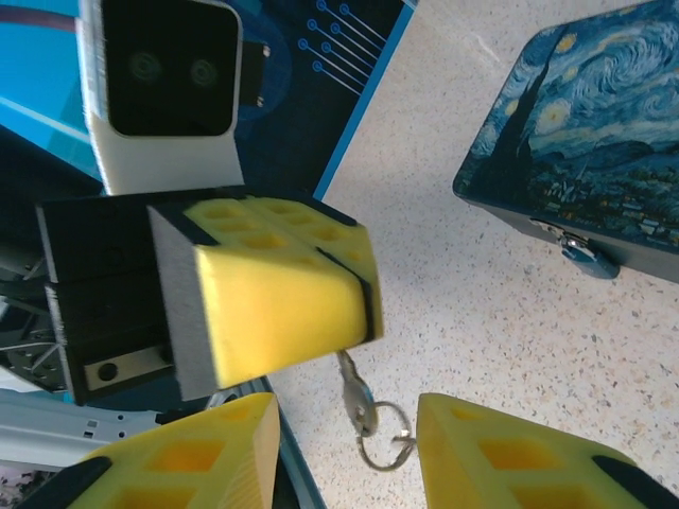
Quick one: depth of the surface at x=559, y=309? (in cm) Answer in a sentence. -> The z-distance from the camera to the surface at x=559, y=309 is 27.8 cm.
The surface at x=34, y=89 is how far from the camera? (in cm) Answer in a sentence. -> The estimated depth of the surface at x=34, y=89 from the camera is 59.8 cm.
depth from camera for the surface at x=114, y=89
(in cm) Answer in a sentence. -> The surface at x=114, y=89 is at a depth of 12.2 cm.
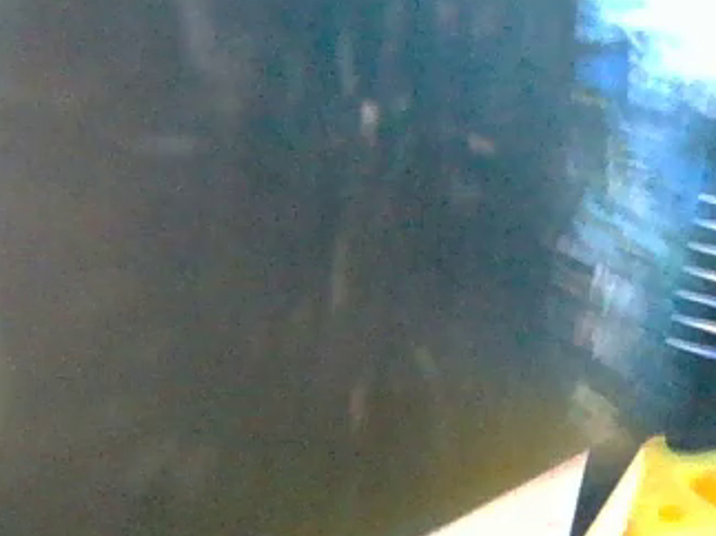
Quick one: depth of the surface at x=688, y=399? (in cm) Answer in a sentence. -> The z-distance from the camera to the surface at x=688, y=399 is 63.3 cm.
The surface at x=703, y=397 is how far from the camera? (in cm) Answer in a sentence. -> The estimated depth of the surface at x=703, y=397 from the camera is 62.8 cm.
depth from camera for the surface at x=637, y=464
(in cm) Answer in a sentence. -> The surface at x=637, y=464 is at a depth of 13.8 cm.
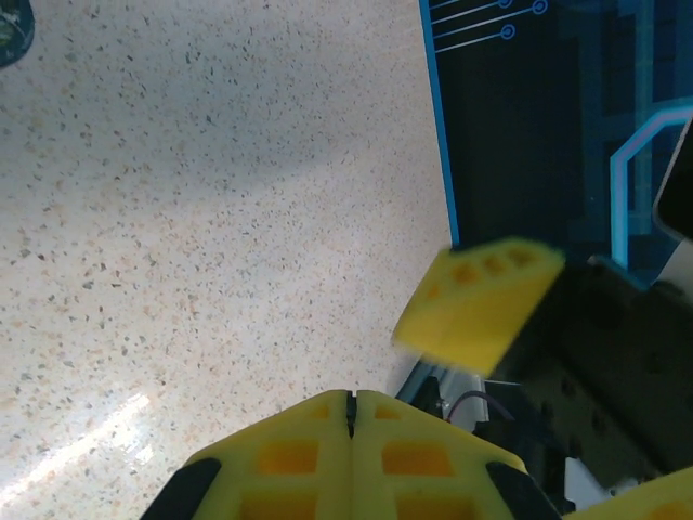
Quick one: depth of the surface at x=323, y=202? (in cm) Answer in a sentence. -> The z-distance from the camera to the surface at x=323, y=202 is 32.9 cm.
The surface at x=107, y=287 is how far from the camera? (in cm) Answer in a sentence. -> The estimated depth of the surface at x=107, y=287 from the camera is 18.4 cm.
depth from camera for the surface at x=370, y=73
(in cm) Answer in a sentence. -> The surface at x=370, y=73 is at a depth of 40.2 cm.
